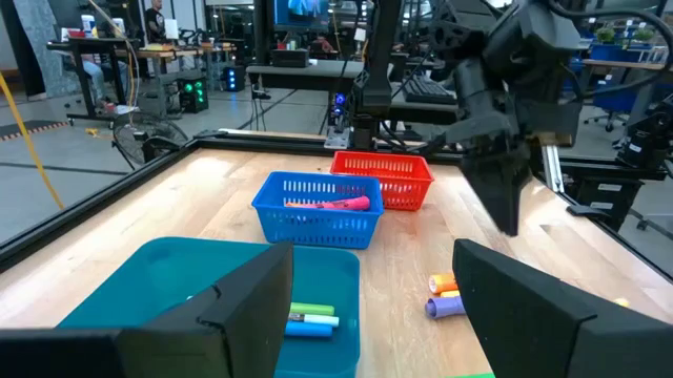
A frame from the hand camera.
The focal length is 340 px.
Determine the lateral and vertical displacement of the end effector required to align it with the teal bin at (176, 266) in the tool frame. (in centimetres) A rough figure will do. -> Left: 16 cm, down: 11 cm
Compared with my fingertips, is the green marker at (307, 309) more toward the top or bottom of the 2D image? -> Bottom
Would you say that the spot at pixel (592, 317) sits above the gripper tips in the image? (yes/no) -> No
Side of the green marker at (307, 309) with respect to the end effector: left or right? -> Left
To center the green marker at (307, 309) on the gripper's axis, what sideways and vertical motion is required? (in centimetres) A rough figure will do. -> Left: 4 cm, down: 14 cm
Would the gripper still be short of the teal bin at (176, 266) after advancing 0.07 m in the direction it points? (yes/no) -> Yes
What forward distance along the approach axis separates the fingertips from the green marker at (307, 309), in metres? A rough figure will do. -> Around 0.14 m
